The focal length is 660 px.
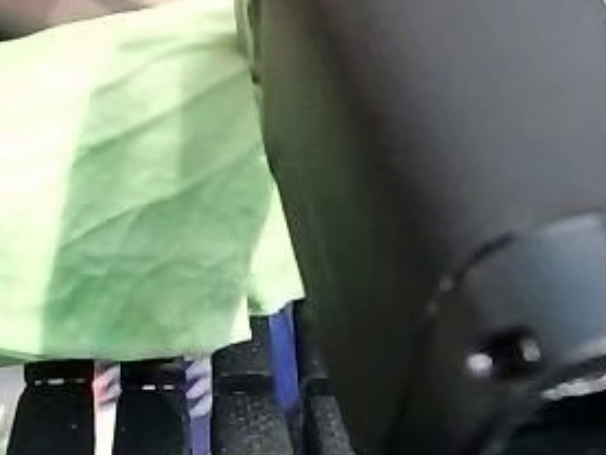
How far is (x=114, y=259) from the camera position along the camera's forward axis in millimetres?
125

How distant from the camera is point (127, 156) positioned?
4.89 inches

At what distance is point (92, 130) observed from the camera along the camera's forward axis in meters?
0.124

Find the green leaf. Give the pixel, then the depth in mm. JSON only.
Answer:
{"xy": [33, 222], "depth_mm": 122}

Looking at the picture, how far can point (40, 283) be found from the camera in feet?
0.401

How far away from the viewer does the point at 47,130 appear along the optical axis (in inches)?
4.86

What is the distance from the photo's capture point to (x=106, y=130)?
4.88 inches
